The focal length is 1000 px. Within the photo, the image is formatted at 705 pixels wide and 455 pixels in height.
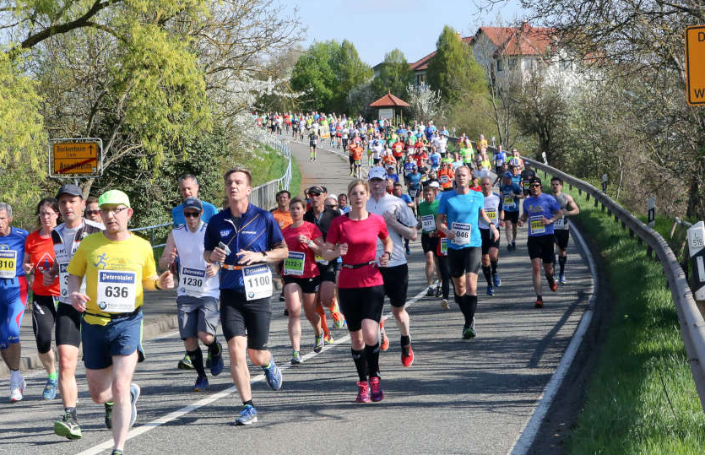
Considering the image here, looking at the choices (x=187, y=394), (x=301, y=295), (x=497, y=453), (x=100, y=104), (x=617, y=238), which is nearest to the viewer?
(x=497, y=453)

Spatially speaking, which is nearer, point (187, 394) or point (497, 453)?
point (497, 453)

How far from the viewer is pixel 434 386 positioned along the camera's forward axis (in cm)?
976

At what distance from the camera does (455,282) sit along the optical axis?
1318 centimetres

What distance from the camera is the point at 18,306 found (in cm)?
1044

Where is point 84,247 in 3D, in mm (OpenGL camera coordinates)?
(-1938, -147, -7296)

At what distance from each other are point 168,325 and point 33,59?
12.2 m

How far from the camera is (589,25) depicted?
18.3m

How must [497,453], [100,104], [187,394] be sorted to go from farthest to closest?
[100,104], [187,394], [497,453]

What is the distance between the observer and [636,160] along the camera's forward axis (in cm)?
4242

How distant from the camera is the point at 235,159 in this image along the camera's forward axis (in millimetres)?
45572

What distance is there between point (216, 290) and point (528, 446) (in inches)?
151

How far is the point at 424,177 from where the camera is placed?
112 ft

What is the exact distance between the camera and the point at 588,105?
46963 millimetres

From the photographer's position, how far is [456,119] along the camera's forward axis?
7669cm

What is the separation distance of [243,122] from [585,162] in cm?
2129

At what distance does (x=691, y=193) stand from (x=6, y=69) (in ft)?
46.4

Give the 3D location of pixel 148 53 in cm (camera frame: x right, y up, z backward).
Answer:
(-461, 392, -2279)

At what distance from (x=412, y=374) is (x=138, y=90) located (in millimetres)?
14892

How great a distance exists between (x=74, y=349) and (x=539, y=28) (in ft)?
43.2

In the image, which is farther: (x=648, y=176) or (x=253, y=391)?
(x=648, y=176)

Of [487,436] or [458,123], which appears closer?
[487,436]

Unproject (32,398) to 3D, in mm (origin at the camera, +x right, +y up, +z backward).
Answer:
(-3231, -1732, -10206)
